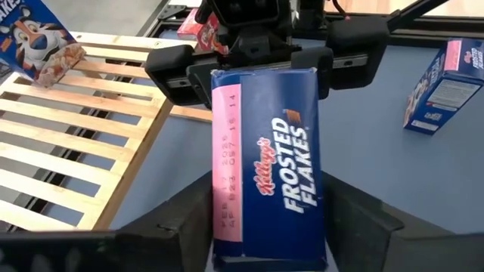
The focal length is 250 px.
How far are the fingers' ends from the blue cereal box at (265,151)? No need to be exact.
The gap is 0.03 m.
